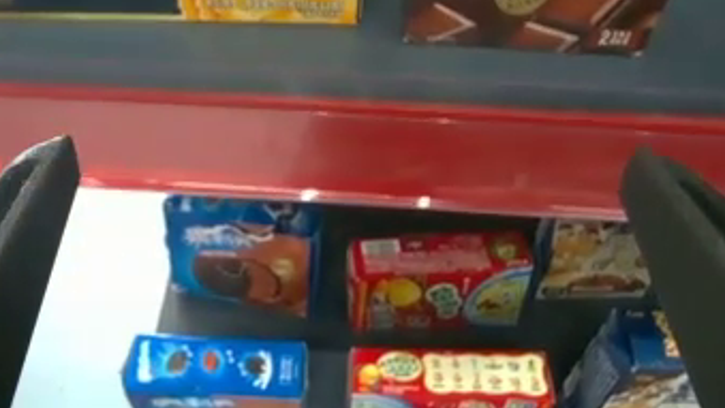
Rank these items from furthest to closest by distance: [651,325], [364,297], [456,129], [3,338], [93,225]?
[93,225] > [364,297] > [651,325] > [456,129] > [3,338]

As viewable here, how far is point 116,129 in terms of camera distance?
0.26 metres

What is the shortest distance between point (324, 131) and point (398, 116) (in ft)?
0.09

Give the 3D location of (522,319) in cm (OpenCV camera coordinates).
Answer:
(14.8, 10.8, 67.0)

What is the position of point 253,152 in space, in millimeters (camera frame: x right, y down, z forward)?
(-43, -20, 269)

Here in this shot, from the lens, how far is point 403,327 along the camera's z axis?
2.170 feet

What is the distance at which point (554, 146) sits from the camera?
10.41 inches

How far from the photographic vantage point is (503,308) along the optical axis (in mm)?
647

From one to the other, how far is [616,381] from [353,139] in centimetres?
33.9

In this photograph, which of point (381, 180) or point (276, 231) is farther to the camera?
point (276, 231)

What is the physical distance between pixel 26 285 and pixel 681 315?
0.10 metres

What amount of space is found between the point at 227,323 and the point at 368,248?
160 millimetres

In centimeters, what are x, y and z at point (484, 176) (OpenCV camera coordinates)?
(4.6, -1.1, 27.3)

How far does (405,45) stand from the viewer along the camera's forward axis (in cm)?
27.2

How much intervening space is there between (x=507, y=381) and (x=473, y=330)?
0.12 metres

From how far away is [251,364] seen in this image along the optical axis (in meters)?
0.55

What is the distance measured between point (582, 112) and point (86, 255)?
4.103ft

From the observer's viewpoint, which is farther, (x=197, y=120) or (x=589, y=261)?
(x=589, y=261)

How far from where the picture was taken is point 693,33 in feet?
0.93

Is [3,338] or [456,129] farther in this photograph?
[456,129]

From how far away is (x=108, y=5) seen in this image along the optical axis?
0.27 meters

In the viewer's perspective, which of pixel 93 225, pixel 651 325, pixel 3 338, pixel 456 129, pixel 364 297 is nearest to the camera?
pixel 3 338

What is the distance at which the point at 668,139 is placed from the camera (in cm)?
26.3
